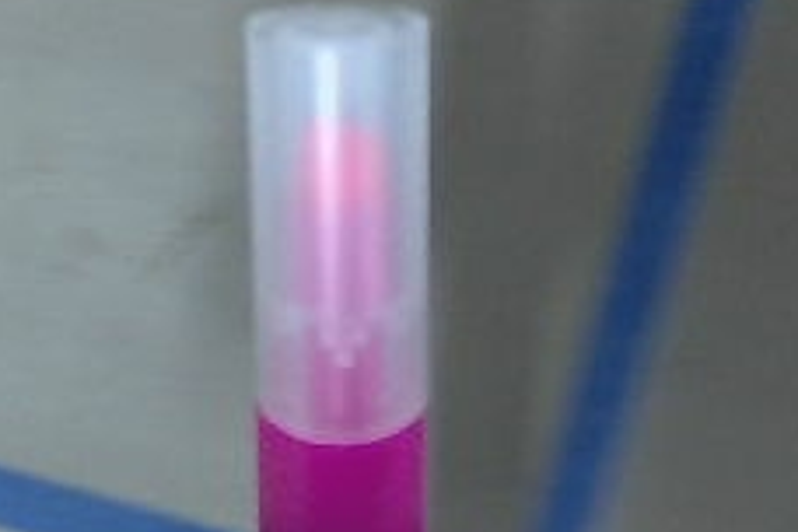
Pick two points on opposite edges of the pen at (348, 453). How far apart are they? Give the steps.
True span ≈ 1.5 cm
Opposite edges: (260, 453), (421, 453)
Span in pixels = 421 - 260 = 161 px
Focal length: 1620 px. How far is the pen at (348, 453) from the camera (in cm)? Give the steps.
Distance = focal length × true span / span in pixels = 1620 × 1.5 / 161 = 15.1 cm
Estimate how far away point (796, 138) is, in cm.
25.3
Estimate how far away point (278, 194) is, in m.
0.15
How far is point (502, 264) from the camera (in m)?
0.26
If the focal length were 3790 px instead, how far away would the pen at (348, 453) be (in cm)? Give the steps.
Distance = focal length × true span / span in pixels = 3790 × 1.5 / 161 = 35.3 cm
